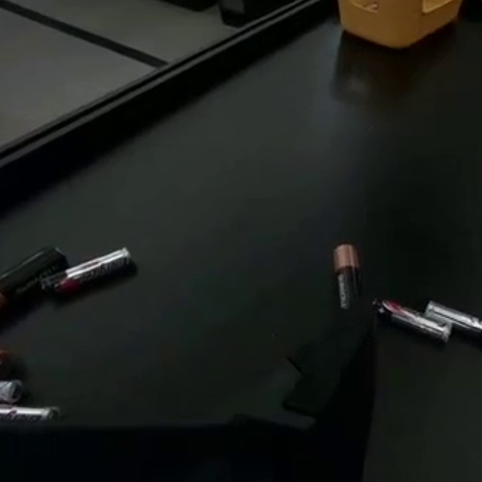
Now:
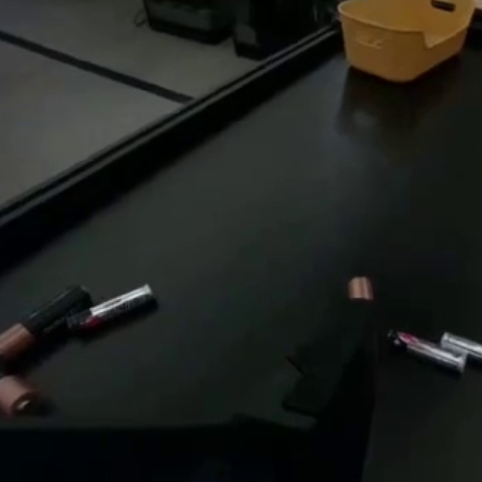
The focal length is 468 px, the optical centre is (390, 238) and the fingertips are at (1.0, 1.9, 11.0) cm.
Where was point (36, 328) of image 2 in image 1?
[7, 289]
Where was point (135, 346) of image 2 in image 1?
[113, 310]
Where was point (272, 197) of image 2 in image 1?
[259, 162]
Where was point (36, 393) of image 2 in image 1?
[8, 355]
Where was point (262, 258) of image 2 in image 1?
[247, 224]
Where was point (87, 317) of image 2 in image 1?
[62, 279]
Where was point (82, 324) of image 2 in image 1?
[57, 286]
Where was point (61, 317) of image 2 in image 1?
[34, 278]
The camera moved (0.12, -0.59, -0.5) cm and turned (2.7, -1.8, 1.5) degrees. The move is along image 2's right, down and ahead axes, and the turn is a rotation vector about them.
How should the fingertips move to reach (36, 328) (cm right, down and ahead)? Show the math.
Match in image 1: (7, 289)
Lens distortion: small
With the camera's turn undone = (7, 289) rotated by (-2.7, 1.8, -1.5) degrees = (30, 320)
Shift in y = 320 - 328 = -8 px, too small to triangulate
Depth ≈ 24.1 cm
Right of the camera ≈ -18.5 cm
Down from the camera ≈ 4.7 cm
Offset = (right, down, depth) - fingertips = (-18.5, 4.7, 24.1) - (1.0, 1.9, 11.0) = (-19.5, 2.8, 13.1) cm
Would closing now pinch that exact spot? no
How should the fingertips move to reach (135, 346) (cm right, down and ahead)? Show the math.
Match in image 1: (113, 310)
Lens distortion: small
With the camera's turn undone = (113, 310) rotated by (-2.7, 1.8, -1.5) degrees = (132, 338)
Shift in y = 338 - 346 = -8 px, too small to triangulate
Depth ≈ 24.9 cm
Right of the camera = (x - centre x) * depth / focal length = (135 - 390) * 24.9 / 468 = -13.6 cm
Down from the camera = (y - centre y) * depth / focal length = (346 - 238) * 24.9 / 468 = 5.7 cm
Offset = (right, down, depth) - fingertips = (-13.6, 5.7, 24.9) - (1.0, 1.9, 11.0) = (-14.6, 3.8, 13.9) cm
Would closing now pinch that exact spot? no
